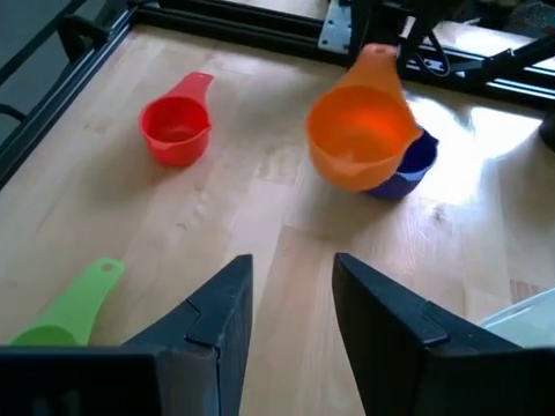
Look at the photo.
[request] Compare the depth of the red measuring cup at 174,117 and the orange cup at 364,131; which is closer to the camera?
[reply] orange cup
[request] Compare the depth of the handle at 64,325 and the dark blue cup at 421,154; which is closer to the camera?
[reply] handle
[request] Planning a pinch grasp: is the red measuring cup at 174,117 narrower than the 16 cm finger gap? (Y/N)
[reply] Y
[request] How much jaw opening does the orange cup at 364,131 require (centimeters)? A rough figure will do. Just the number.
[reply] 9
